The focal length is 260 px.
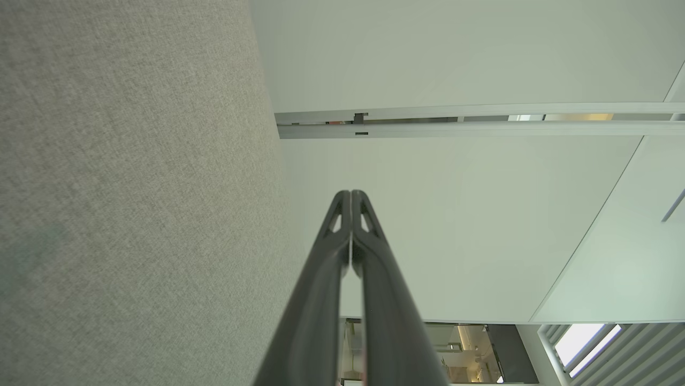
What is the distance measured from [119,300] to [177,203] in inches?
2.70

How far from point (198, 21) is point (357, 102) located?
1.490ft

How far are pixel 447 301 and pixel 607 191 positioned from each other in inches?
25.20

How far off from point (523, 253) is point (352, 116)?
719 mm

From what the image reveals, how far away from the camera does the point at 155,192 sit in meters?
0.167

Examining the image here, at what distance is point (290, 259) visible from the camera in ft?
1.380

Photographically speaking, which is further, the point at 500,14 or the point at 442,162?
the point at 442,162

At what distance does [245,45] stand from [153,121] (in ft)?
0.560

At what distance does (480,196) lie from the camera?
72.2cm

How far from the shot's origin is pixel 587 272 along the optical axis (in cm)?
89.1

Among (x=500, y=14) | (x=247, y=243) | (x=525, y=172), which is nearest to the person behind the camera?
(x=247, y=243)

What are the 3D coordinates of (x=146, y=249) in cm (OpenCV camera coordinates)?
(-12.6, 4.2, 16.1)

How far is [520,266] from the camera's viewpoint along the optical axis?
0.884 m

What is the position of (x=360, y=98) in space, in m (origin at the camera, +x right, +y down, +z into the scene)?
(0.040, -0.203, 0.627)

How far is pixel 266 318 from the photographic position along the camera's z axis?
321mm

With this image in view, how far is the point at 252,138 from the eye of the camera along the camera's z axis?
0.298 metres

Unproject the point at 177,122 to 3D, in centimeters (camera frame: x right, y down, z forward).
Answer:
(-12.1, -4.4, 18.6)

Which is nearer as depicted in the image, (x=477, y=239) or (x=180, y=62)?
(x=180, y=62)

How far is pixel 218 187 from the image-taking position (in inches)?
9.16

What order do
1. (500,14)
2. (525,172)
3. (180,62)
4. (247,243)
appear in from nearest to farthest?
(180,62)
(247,243)
(500,14)
(525,172)

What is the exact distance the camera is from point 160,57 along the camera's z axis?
0.560ft

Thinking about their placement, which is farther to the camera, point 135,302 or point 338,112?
point 338,112

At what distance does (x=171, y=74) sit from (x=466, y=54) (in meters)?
0.584
